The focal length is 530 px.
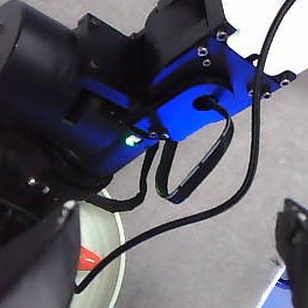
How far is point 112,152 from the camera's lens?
295 mm

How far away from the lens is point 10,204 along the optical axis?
309 millimetres

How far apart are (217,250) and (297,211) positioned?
0.344m

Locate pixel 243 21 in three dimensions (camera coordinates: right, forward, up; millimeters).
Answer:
(42, 243, 62)

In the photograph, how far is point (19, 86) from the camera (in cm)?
25.1

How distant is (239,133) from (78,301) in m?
0.218

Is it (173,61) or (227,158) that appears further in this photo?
(227,158)

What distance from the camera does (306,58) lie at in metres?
0.269

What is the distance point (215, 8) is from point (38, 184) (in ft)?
0.455

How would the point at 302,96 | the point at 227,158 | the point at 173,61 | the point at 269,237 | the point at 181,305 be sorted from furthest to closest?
1. the point at 302,96
2. the point at 227,158
3. the point at 269,237
4. the point at 181,305
5. the point at 173,61

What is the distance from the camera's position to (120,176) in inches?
19.46

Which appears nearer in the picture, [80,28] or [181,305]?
[80,28]

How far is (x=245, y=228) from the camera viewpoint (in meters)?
0.470

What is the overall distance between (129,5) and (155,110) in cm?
37.4

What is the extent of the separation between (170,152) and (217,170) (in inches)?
7.43

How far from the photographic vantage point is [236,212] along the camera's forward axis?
478 millimetres

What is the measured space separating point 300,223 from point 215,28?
0.478 feet

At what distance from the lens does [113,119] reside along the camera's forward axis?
278 mm

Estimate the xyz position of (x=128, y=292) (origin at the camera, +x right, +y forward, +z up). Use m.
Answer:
(-0.020, 0.438, -0.111)

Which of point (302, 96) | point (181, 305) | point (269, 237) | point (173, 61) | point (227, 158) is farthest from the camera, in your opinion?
point (302, 96)

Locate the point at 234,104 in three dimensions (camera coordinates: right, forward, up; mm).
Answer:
(43, 283, 27)

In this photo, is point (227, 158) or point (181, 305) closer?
point (181, 305)

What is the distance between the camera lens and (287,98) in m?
0.549
